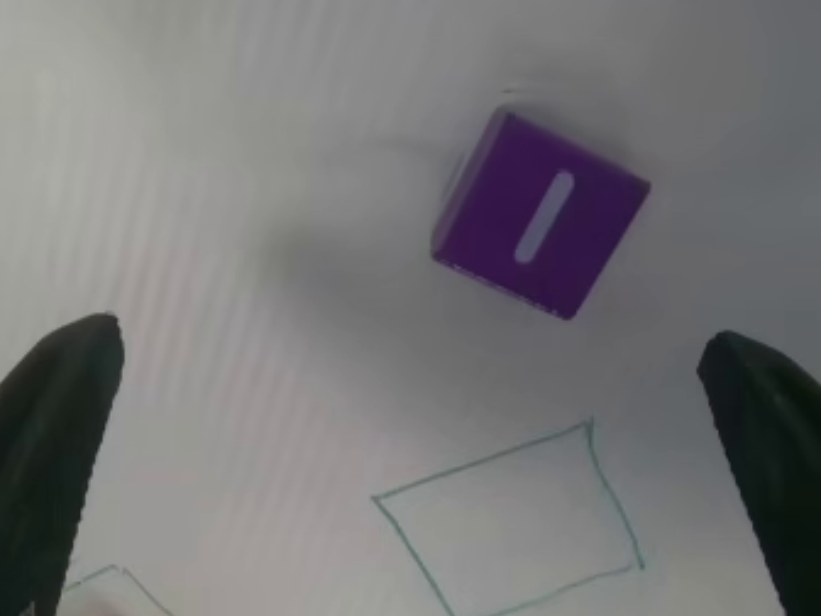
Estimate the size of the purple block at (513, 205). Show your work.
True span ≈ 3.1 cm
Opposite edges: (459, 179), (610, 254)
Apparent span = sqrt((610 - 459)^2 + (254 - 179)^2) = 169 px
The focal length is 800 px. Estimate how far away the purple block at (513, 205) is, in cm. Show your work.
Distance = focal length * true span / apparent span = 800 * 3.1 / 169 = 14.7 cm
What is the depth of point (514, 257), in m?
0.147
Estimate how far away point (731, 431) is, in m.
0.117
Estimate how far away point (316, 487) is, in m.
0.187
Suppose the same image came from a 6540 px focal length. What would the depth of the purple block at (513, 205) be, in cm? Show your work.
Distance = focal length * true span / apparent span = 6540 * 3.1 / 169 = 120.0 cm
